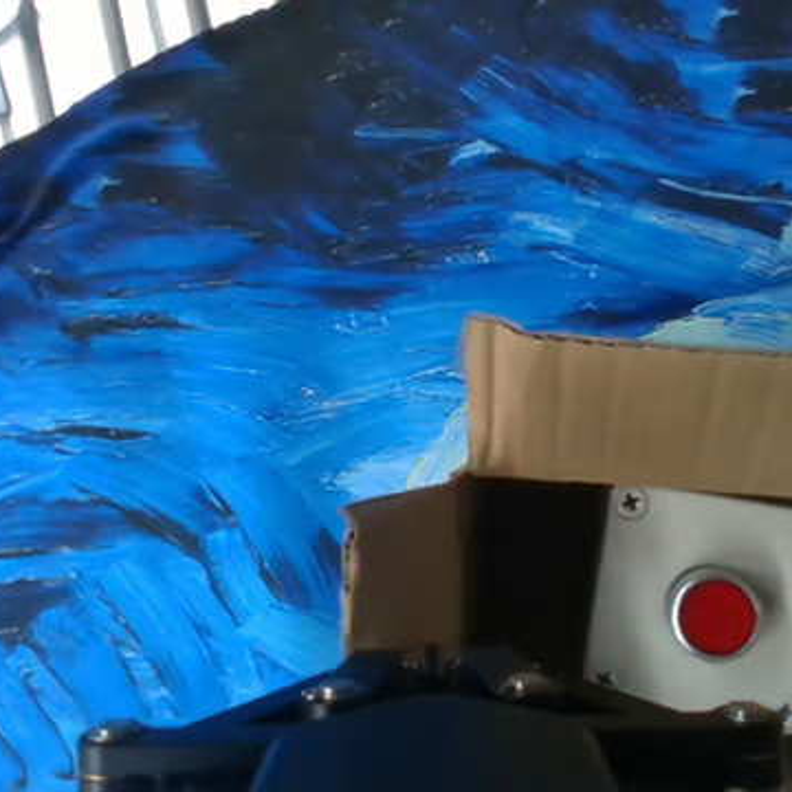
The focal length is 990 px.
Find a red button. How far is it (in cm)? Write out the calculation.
Pixel: (718, 617)
Endpoints: (678, 618), (757, 618)
Size in the image = 757 − 678 = 79 px
Real size ≈ 2.4 cm
Depth = focal length × real size ÷ size in the image = 990 × 2.4 ÷ 79 = 30.1 cm
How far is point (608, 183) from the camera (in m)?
0.42
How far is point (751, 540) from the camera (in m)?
0.33
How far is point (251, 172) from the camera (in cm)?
43.4
